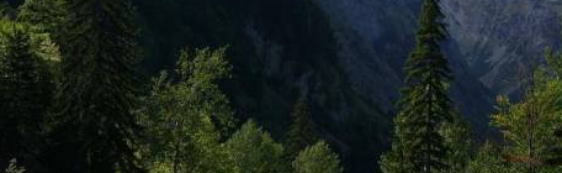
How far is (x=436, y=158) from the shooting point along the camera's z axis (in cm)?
4805

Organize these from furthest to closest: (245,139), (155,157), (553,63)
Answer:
1. (245,139)
2. (155,157)
3. (553,63)

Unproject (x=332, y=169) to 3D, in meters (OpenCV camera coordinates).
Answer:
(5.62, 8.95, 78.02)

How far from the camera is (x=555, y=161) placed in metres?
28.9

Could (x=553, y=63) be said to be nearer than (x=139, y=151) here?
Yes

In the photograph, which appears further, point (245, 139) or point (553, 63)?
point (245, 139)

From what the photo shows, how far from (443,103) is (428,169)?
4.32m

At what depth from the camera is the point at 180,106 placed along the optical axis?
38.6 meters

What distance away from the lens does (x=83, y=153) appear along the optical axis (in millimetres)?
41235

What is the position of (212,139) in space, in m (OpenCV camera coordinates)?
(-3.81, 3.00, 43.09)

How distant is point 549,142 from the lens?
40.2 m

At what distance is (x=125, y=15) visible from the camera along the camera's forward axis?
42.5 meters

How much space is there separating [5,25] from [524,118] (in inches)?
1538

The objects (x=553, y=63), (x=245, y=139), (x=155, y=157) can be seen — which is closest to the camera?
(x=553, y=63)

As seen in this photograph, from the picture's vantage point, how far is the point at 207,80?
1498 inches

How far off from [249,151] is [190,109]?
119 feet

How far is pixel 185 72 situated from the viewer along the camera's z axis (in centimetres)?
3857

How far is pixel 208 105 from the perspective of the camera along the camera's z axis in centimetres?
3867

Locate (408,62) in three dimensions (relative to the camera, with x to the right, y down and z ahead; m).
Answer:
(7.77, -1.45, 43.23)

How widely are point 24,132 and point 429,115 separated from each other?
24851 millimetres

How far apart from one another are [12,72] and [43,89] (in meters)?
2.33

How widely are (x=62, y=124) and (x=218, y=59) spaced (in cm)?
990

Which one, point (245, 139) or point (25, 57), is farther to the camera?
point (245, 139)
